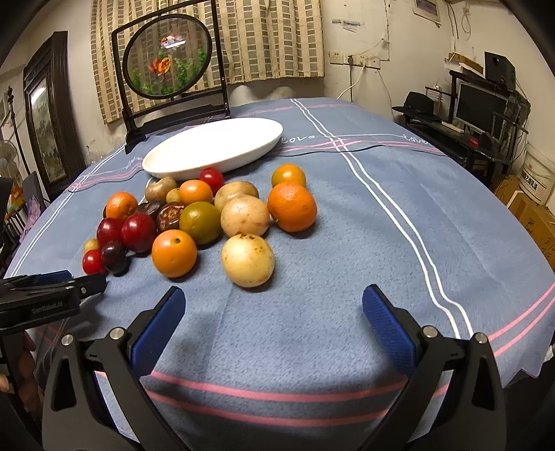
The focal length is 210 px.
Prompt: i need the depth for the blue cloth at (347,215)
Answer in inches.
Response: 7.7

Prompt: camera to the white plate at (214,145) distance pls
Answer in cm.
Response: 38.5

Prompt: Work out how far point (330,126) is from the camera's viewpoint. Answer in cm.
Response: 40.8

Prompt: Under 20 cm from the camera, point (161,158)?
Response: Nope

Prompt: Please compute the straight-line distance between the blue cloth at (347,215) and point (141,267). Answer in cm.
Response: 20.3

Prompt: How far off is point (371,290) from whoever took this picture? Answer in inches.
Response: 3.9

